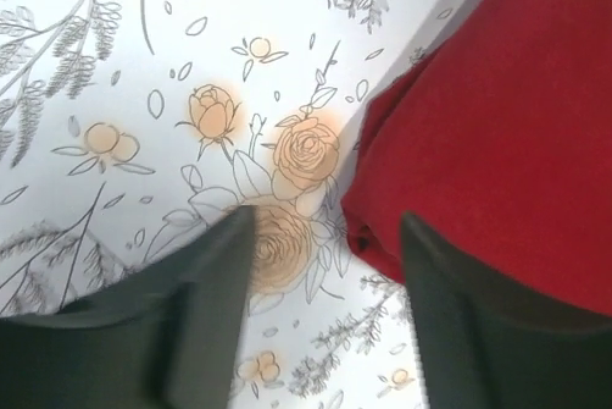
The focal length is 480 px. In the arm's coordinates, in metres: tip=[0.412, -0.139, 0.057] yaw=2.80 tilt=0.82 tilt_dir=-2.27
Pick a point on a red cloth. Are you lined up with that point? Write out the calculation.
Red cloth: at (555, 141)
Where the gripper would land if it went straight down: (288, 193)
Gap right in the picture ≈ 0.130 m
Gap up in the picture ≈ 0.017 m
Picture right, in the arm's axes = (cos(yaw), sin(yaw)) = (cos(2.80), sin(2.80)) = (-0.942, 0.335)
Picture up, in the arm's axes = (-sin(yaw), cos(yaw)) = (-0.335, -0.942)
Move = gap right × picture right + gap up × picture up = 0.130 × (-0.942, 0.335) + 0.017 × (-0.335, -0.942) = (-0.128, 0.028) m
Target = tip + move = (0.412, -0.139) + (-0.128, 0.028) = (0.284, -0.111) m
Distance to move = √((-0.128)² + 0.028²) = 0.131 m
Lined up (within 0.02 m)? 0.131 ≥ 0.02, so no
